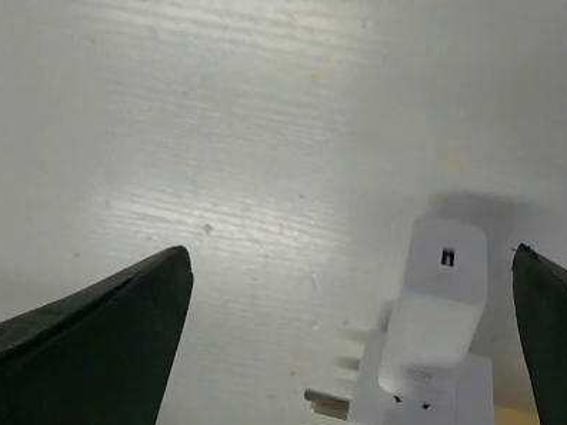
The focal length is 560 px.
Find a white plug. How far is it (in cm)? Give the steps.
Position in the image: (437, 311)
Opposite edges: (397, 302), (477, 323)
Span in the image = sqrt((477 - 397)^2 + (323 - 302)^2) = 83 px
Actual span: about 2.8 cm
Depth = focal length * actual span / span in the image = 560 * 2.8 / 83 = 18.9 cm
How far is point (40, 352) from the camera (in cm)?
8.4
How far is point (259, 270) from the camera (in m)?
0.27
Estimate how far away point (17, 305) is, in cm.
29.2
